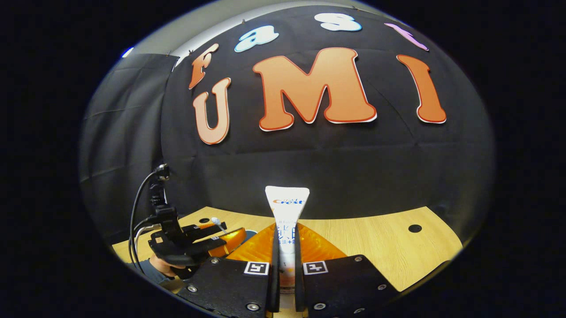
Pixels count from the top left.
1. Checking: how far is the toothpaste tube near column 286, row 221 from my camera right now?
13 cm
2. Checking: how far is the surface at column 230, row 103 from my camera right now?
48 cm
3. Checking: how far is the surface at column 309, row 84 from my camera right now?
35 cm
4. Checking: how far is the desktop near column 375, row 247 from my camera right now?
26 cm
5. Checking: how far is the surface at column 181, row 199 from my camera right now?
67 cm
